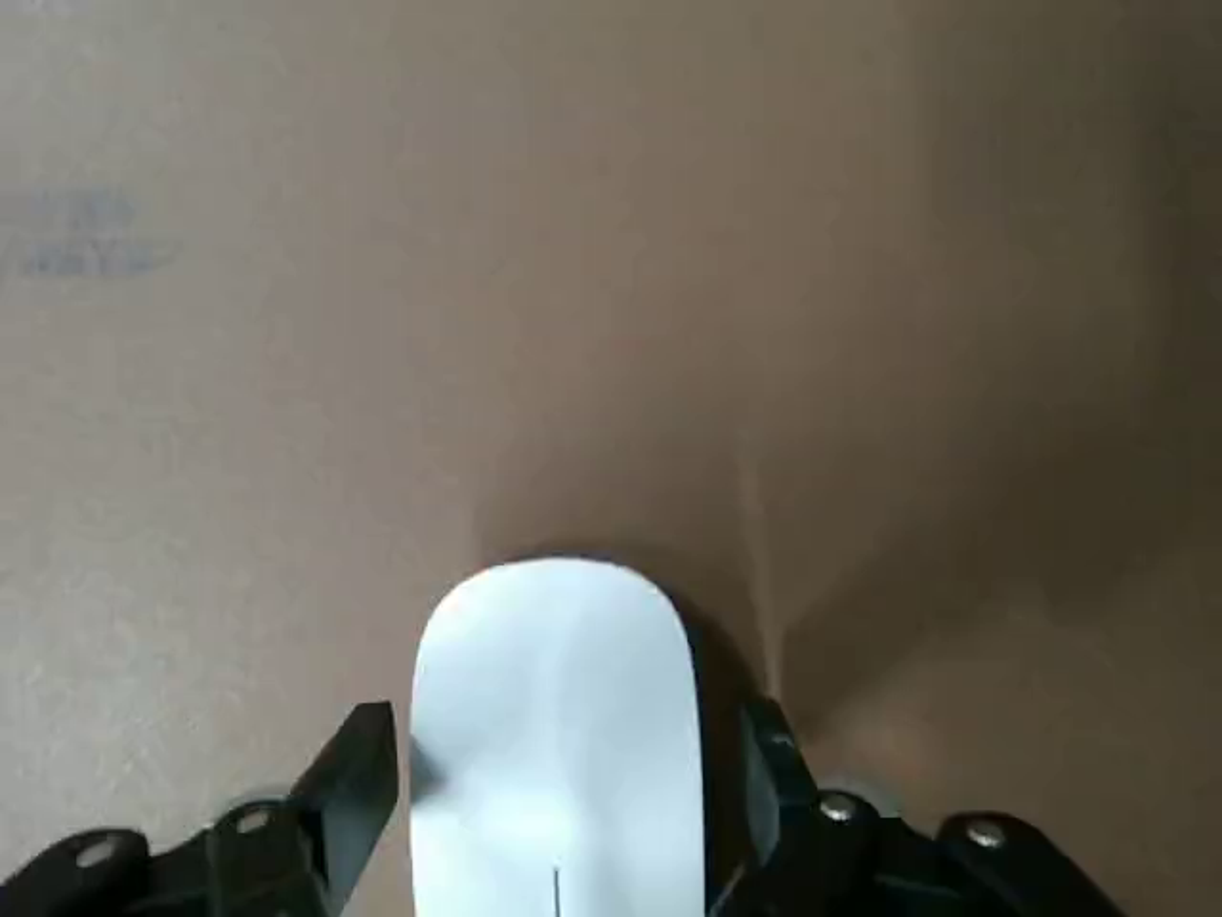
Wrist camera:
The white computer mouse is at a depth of 14.2 cm.
